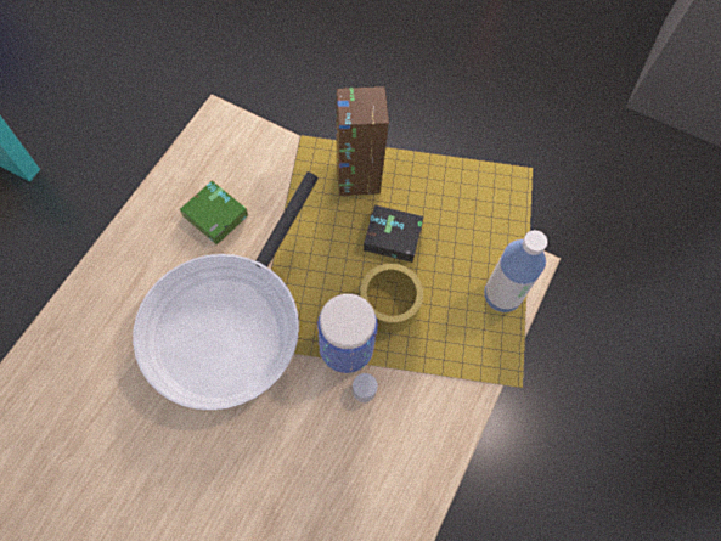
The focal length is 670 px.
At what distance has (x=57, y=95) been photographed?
222.8cm

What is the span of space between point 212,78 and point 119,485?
64.98 inches

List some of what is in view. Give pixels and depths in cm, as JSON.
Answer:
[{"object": "pan", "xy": [220, 323], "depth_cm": 103.3}, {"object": "bottle", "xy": [516, 272], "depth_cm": 93.5}, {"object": "box", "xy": [361, 140], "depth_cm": 99.0}]

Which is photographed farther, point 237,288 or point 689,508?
point 689,508

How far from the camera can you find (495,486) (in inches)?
69.70

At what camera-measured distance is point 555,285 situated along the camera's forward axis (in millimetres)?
2010

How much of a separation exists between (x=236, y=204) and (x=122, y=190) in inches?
45.00

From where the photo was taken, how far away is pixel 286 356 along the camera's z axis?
984 mm

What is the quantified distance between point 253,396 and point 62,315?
1.109 ft

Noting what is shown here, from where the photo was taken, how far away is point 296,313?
100.0 cm

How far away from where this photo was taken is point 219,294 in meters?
1.052

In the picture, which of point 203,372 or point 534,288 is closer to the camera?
point 203,372

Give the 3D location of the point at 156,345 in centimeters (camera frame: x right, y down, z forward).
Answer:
(-30.6, 11.3, 101.0)

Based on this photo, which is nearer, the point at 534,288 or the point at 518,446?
the point at 534,288

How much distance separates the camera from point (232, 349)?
1017 mm

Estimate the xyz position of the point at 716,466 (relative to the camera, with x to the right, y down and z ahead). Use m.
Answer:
(0.961, 0.528, 1.810)

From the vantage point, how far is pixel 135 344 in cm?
97.3

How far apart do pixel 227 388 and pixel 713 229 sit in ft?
5.714
